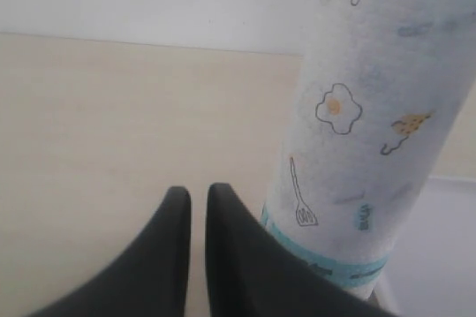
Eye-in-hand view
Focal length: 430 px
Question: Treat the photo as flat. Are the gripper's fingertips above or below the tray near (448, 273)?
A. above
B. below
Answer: A

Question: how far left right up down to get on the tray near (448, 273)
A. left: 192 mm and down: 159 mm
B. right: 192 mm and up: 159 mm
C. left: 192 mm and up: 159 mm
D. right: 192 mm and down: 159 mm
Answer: D

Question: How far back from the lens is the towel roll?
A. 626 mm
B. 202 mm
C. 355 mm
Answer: B

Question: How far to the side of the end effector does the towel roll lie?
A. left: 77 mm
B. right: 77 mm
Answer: B

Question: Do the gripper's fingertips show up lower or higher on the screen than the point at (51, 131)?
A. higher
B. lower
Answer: B

